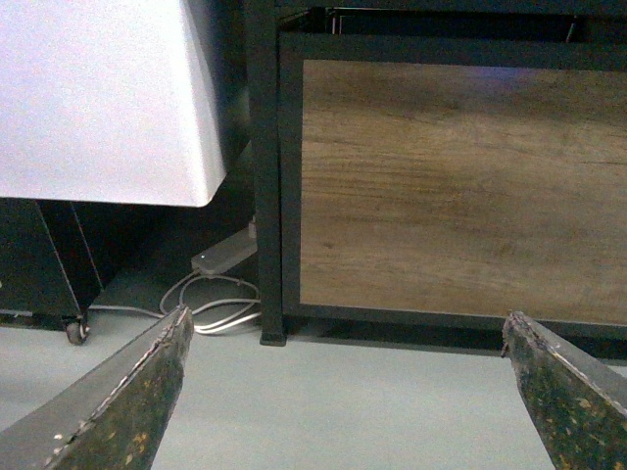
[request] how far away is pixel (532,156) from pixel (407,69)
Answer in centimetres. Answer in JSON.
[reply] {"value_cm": 19.9}
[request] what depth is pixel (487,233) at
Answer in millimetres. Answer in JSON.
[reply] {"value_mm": 565}
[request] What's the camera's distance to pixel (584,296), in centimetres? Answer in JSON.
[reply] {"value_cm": 61.1}
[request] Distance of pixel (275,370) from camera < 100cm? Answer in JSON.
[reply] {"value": true}
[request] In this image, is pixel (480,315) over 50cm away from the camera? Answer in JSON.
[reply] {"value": true}
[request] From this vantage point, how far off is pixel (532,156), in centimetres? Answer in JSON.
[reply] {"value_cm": 49.7}
